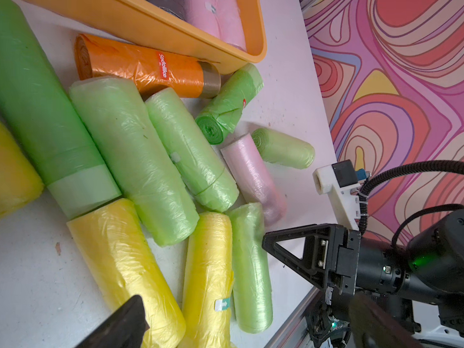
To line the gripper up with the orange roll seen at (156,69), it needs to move 90 mm left.
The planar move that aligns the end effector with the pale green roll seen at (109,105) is 108 mm left and 66 mm up.
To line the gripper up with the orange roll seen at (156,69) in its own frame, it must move 91 mm up.
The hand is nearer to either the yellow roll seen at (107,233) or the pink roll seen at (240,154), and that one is the yellow roll.
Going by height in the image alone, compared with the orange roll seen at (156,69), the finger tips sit lower.
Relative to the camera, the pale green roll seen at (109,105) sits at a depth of 170 mm.
